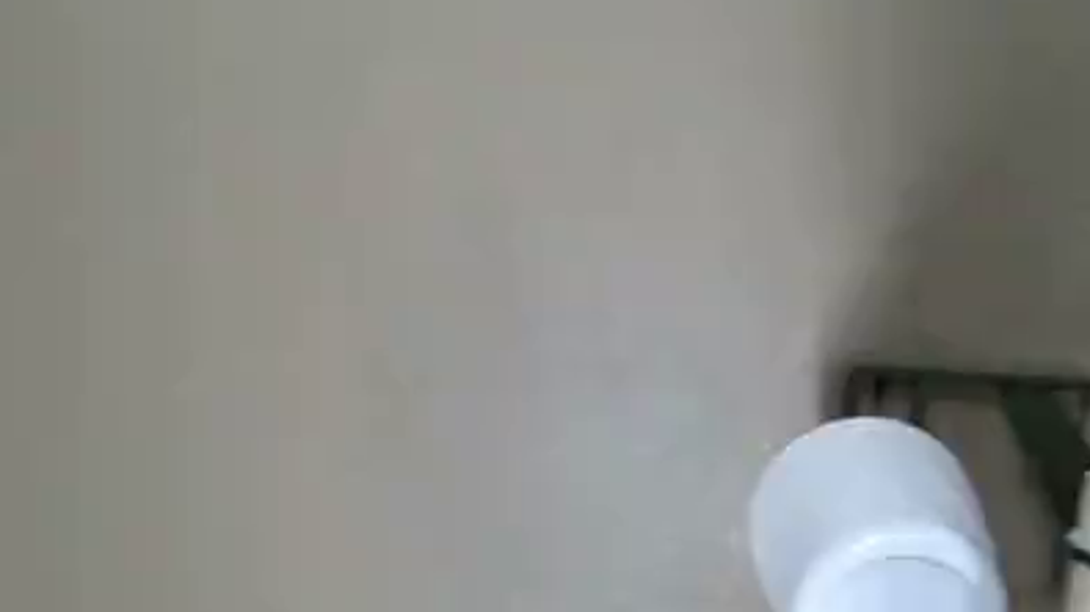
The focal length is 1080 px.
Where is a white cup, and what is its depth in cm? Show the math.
Position in the image: (870, 541)
Endpoints: (772, 606), (987, 534)
Apparent size = sqrt((987 - 772)^2 + (606 - 534)^2) = 227 px
Real size: about 5.9 cm
Depth = focal length * real size / apparent size = 1080 * 5.9 / 227 = 28.1 cm
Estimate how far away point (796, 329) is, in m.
0.421
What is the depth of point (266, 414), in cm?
47.3
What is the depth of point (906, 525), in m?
0.266
